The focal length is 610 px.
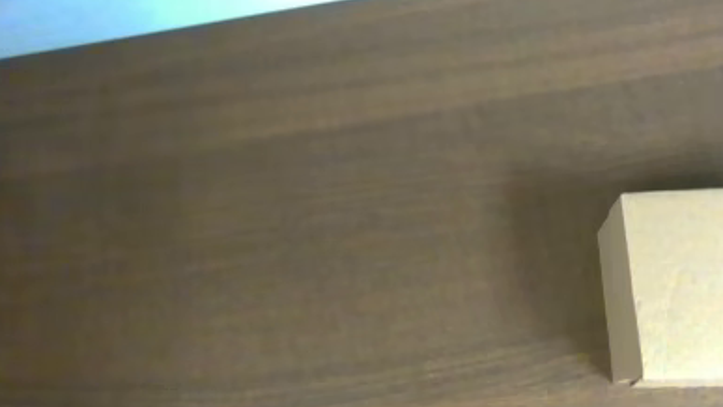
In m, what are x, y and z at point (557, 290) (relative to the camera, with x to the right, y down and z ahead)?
(0.173, 0.076, 0.515)

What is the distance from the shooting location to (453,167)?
578mm

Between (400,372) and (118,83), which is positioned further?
(118,83)

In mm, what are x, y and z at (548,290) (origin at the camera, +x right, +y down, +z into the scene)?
(165, 76, 517)

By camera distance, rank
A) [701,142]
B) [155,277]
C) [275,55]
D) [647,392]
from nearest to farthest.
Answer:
[647,392] → [701,142] → [155,277] → [275,55]

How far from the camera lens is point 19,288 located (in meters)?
0.624

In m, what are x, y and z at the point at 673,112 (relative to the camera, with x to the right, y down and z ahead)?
(0.296, -0.087, 0.551)

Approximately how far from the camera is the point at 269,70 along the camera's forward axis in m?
0.658

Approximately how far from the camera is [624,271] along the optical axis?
16.70 inches

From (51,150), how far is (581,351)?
1.870ft

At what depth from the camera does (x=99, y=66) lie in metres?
0.704

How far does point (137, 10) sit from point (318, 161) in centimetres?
25.9

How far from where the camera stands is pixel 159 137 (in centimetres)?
65.5

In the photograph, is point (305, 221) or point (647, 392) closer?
point (647, 392)

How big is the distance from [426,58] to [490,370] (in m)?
0.318

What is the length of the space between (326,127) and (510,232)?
0.698 ft

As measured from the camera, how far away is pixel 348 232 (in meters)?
0.575

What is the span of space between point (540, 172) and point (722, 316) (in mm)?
217

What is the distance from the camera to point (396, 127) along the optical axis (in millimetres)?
604

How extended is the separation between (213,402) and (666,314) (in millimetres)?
383

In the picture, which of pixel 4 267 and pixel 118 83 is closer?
pixel 4 267

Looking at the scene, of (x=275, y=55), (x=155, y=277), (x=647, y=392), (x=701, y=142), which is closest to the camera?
(x=647, y=392)

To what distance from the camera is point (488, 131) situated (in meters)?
0.583
